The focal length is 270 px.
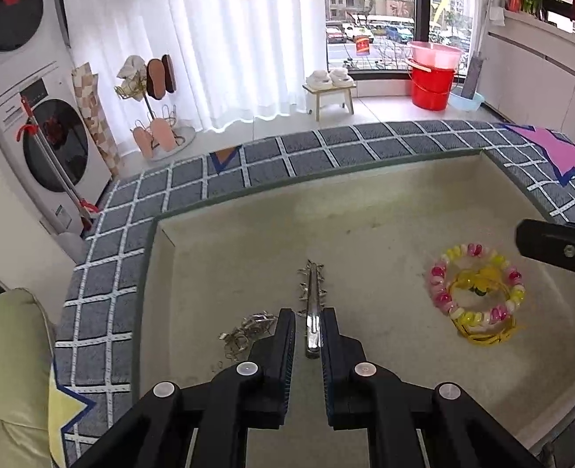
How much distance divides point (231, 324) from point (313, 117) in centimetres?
161.1

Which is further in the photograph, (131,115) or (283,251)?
(131,115)

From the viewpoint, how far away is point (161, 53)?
4.039 feet

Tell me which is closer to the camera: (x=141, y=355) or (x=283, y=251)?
(x=141, y=355)

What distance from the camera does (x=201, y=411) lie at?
60mm

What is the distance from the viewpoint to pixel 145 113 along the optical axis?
1.449 metres

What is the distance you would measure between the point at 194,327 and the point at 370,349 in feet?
0.351

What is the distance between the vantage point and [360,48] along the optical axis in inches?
58.57

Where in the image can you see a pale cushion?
[2,355]

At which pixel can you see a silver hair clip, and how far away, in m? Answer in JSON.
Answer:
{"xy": [312, 298], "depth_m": 0.151}

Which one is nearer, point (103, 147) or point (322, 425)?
point (322, 425)

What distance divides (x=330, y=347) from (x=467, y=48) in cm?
234.6

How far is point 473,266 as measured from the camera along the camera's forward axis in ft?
0.487

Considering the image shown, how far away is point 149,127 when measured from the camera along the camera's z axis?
4.497 ft

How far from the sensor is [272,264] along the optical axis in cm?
18.1

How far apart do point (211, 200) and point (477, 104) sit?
6.823ft

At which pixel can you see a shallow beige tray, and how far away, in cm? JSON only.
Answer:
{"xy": [393, 219], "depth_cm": 19.2}

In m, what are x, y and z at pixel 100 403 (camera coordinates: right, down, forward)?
(-0.133, 0.113, 0.127)

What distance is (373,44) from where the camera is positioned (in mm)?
1464

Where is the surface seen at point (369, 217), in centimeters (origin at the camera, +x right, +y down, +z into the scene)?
(6.1, -1.3, 19.7)
